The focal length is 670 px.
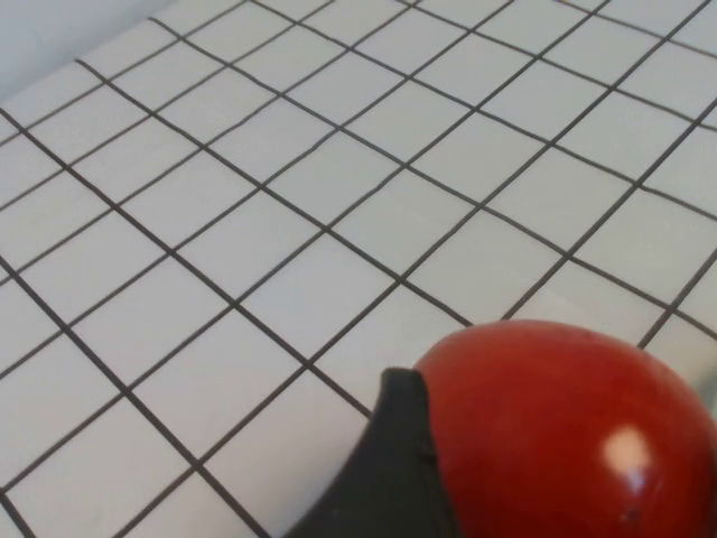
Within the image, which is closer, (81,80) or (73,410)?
(73,410)

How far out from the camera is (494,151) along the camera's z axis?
0.273 meters

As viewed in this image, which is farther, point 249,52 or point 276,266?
point 249,52

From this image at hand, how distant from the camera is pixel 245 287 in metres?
0.241

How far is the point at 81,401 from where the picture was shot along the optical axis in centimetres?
21.8

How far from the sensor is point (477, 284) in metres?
0.235

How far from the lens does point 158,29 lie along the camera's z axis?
1.151 ft

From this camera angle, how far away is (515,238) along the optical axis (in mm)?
246

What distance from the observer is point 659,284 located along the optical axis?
229 mm

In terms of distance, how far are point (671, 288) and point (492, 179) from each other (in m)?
0.076

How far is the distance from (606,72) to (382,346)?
6.70 inches

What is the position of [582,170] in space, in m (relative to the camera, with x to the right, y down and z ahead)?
(0.088, -0.041, 0.263)

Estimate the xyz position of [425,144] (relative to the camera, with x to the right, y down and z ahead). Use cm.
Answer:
(2.9, -5.5, 28.0)

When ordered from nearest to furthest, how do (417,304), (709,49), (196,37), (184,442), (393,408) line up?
(393,408), (184,442), (417,304), (709,49), (196,37)

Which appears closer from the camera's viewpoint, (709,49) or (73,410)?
(73,410)

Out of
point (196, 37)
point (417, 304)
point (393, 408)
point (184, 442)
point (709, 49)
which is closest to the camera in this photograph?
point (393, 408)

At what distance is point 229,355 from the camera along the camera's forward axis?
224 millimetres

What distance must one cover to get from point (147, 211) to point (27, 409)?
3.49 inches

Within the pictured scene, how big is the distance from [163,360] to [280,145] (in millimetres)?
109

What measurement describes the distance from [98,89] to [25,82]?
4.3 centimetres

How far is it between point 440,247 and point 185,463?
0.113 m

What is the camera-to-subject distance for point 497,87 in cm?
29.8

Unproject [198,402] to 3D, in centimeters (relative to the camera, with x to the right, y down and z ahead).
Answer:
(-4.9, 3.9, 21.4)
